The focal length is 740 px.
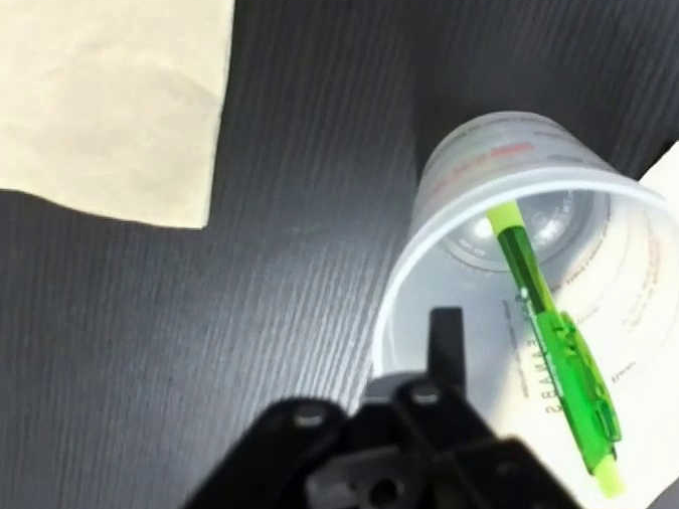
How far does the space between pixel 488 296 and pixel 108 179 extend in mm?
147

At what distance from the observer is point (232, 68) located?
0.267m

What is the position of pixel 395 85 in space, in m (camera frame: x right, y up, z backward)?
(0.020, 0.060, -0.263)

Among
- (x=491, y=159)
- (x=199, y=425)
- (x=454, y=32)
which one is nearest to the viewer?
(x=491, y=159)

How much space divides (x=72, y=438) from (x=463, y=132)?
0.218m

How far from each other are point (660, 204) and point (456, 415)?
0.092m

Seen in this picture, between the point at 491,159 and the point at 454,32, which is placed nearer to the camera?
the point at 491,159

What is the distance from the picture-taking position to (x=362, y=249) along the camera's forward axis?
291 millimetres

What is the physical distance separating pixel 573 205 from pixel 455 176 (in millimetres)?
88

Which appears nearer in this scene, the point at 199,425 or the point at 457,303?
the point at 457,303

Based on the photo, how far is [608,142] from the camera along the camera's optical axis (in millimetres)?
264

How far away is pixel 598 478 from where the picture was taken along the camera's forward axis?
7.56 inches

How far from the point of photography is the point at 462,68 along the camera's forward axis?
0.259 metres

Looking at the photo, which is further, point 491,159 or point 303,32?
point 303,32

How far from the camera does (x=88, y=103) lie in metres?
0.276

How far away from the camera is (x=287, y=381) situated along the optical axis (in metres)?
0.320

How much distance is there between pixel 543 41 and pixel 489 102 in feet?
0.092

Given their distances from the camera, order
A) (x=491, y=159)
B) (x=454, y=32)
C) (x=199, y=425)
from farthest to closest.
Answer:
(x=199, y=425)
(x=454, y=32)
(x=491, y=159)

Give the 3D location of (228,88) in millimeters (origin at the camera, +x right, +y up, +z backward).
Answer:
(-38, 59, -270)

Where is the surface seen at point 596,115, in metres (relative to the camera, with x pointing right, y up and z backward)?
(0.094, 0.051, -0.261)

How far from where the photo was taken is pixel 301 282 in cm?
30.0

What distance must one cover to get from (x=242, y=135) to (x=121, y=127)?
42 mm

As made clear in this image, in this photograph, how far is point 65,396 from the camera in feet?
1.090
